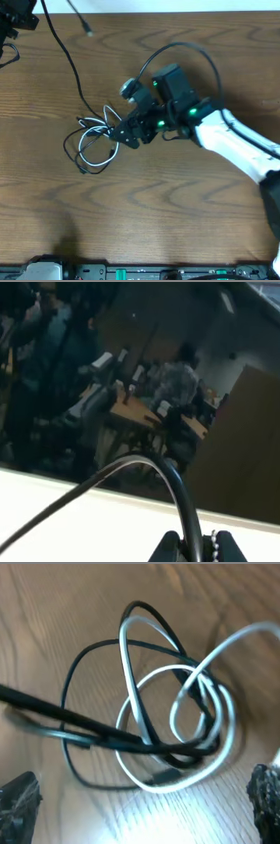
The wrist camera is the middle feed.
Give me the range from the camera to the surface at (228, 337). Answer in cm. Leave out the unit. 59.2
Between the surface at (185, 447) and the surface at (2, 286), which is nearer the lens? surface at (2, 286)
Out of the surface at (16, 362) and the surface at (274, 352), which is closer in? surface at (16, 362)
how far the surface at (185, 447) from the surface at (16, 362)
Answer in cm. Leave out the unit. 32.7
